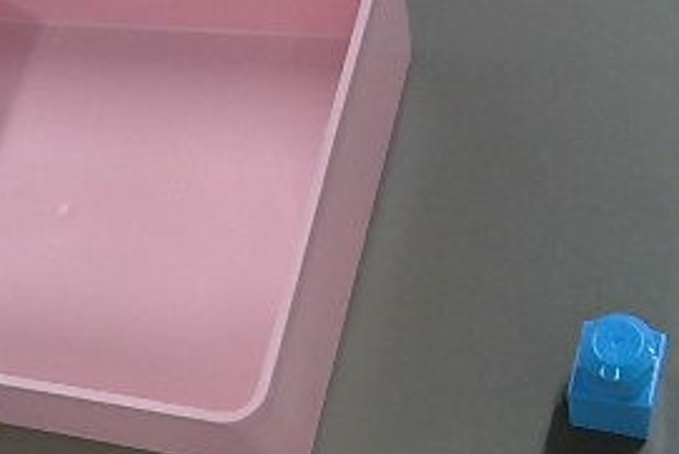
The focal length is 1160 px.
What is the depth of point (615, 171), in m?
0.508
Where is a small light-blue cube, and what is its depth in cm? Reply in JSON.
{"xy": [612, 387], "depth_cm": 43.1}
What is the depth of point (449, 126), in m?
0.539
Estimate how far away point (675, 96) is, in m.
0.512
